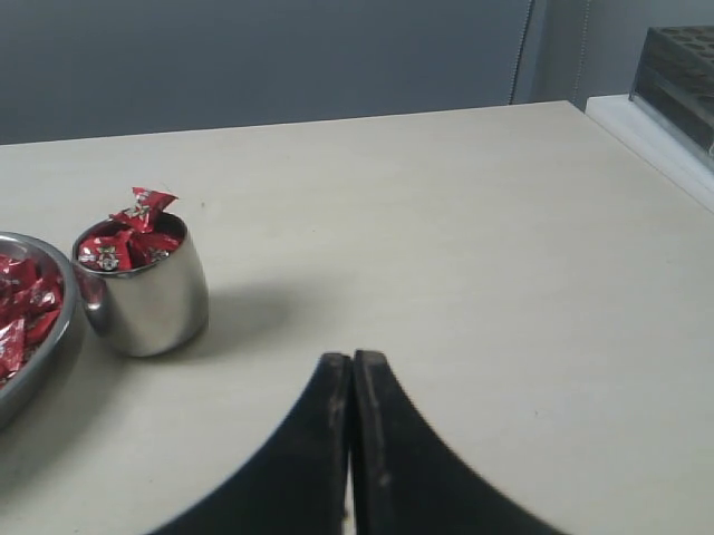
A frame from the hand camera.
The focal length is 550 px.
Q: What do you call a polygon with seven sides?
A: A heptagon
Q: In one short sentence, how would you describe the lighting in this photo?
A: The lighting is soft and even, with faint shadows on the table.
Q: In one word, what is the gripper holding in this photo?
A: Nothing
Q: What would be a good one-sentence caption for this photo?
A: A dark gripper points over a pale table with red-wrapped items in metal containers at the left.
Q: Camera distance of the surface at (170, 100)? Roughly is fine.
A: 964 millimeters
Q: Which is nearer to the camera, would you say: the surface at (608, 171) or the cup at (152, 300)?
A: The cup at (152, 300)
